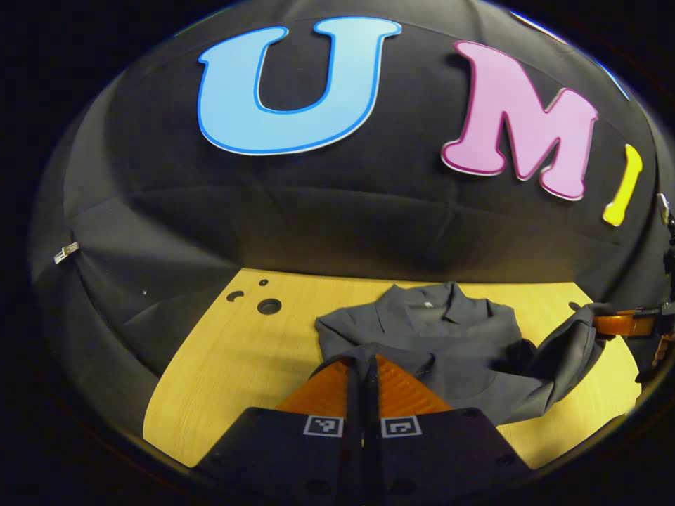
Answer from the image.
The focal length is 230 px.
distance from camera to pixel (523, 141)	9 in
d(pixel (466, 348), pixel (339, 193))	15 in
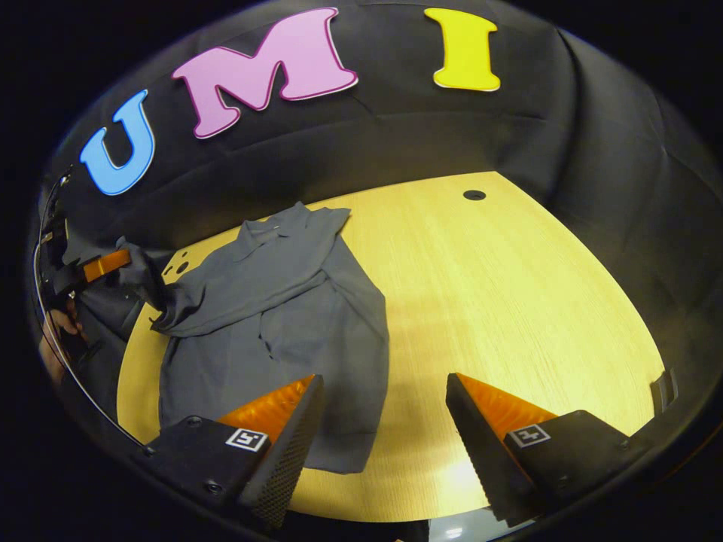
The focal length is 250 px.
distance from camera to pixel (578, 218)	19 in
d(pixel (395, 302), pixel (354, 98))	18 in
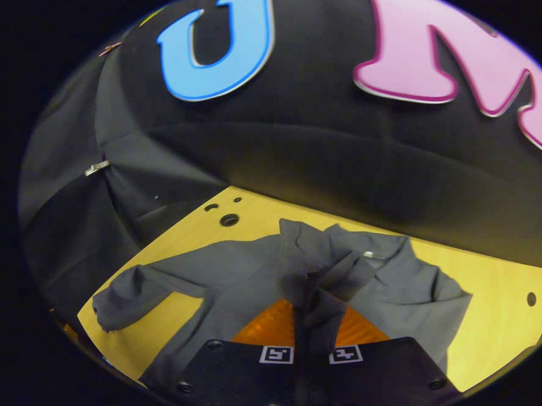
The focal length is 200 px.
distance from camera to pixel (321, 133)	11 in
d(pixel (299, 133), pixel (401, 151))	6 in
